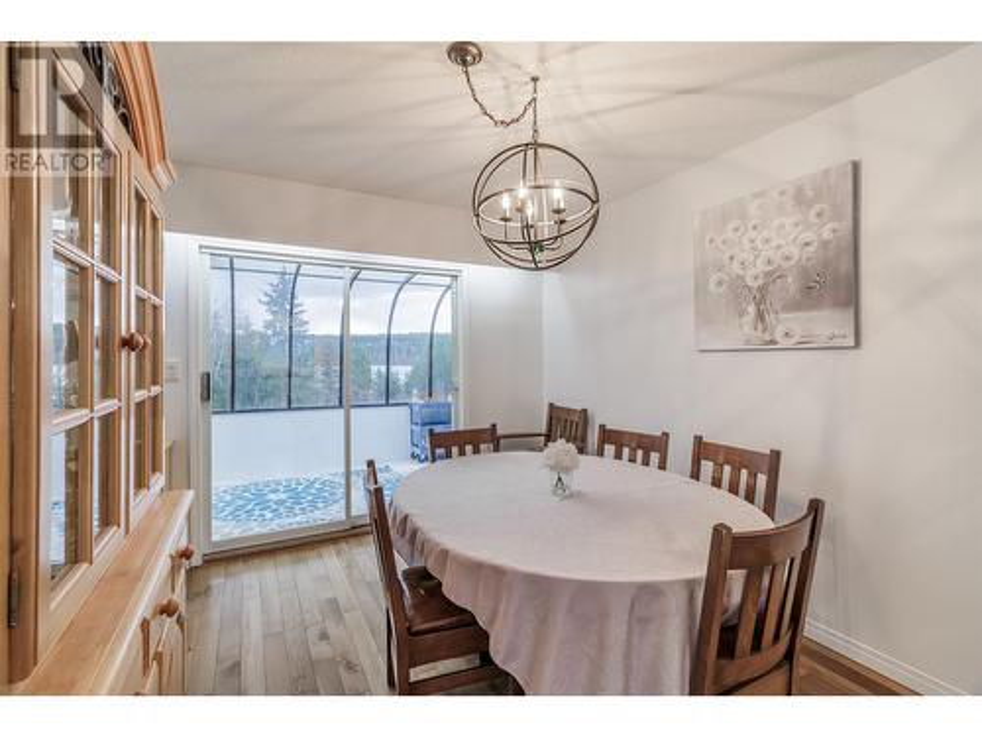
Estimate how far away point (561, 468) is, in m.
1.782
